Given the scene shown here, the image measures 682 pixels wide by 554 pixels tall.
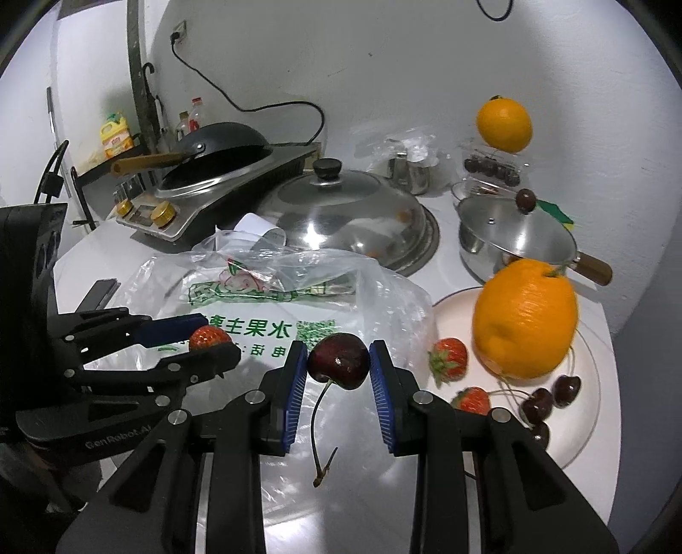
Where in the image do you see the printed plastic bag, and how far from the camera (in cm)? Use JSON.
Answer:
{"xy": [272, 315], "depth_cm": 27.0}

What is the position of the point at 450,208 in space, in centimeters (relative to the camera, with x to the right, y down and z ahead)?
(20.6, -12.9, 43.5)

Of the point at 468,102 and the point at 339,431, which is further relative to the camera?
the point at 468,102

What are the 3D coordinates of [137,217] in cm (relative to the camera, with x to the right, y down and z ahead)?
(-38.1, -11.9, 38.5)

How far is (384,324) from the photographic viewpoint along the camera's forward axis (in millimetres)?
181

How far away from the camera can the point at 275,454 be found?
0.066 m

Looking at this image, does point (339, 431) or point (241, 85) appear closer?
point (339, 431)

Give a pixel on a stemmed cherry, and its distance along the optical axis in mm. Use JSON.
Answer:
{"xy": [339, 366], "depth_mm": 108}

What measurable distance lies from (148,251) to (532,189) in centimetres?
79.8

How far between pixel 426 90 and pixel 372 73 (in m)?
0.127

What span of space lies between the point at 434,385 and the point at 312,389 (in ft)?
0.322

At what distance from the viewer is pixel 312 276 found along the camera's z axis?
0.783 feet

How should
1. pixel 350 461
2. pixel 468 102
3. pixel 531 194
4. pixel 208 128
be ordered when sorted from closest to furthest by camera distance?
pixel 350 461
pixel 531 194
pixel 468 102
pixel 208 128

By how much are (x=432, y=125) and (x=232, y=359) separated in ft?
1.825

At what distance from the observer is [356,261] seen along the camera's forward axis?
0.216 meters

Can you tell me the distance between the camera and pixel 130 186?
56.1 centimetres

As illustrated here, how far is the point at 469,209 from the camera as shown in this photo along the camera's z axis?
28.6 centimetres

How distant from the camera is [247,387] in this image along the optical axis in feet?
0.669

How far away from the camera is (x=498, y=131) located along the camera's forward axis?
0.946 ft

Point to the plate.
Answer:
(593, 408)
